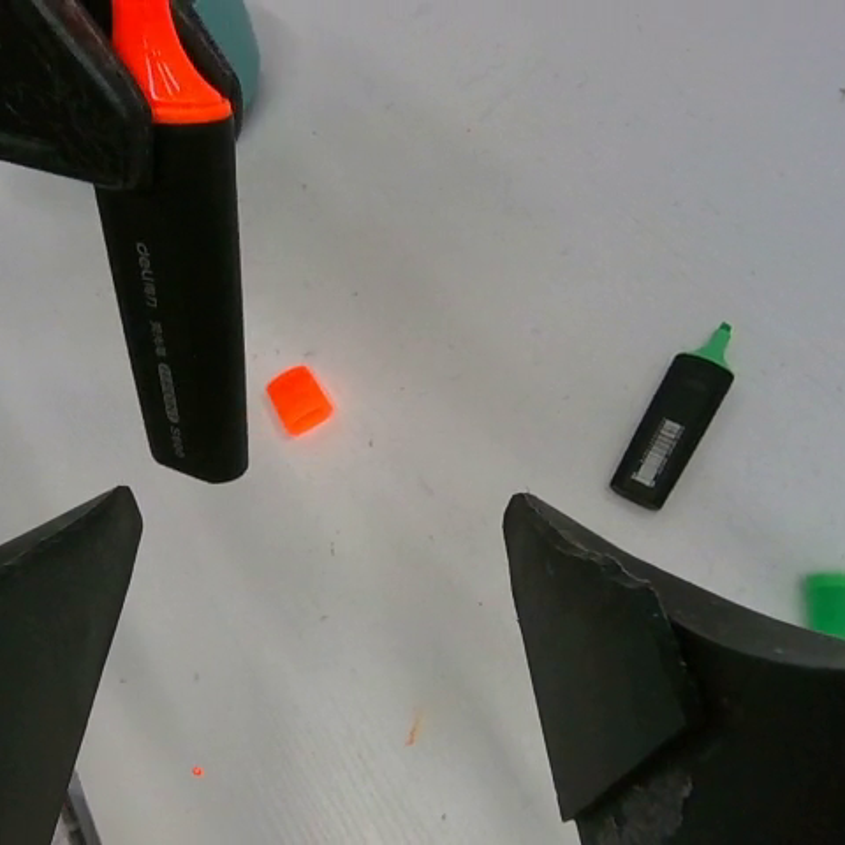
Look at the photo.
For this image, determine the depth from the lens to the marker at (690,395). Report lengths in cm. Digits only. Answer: 31.1
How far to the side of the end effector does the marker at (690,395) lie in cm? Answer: 16.0 to the right
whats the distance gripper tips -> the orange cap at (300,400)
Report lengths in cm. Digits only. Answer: 21.5
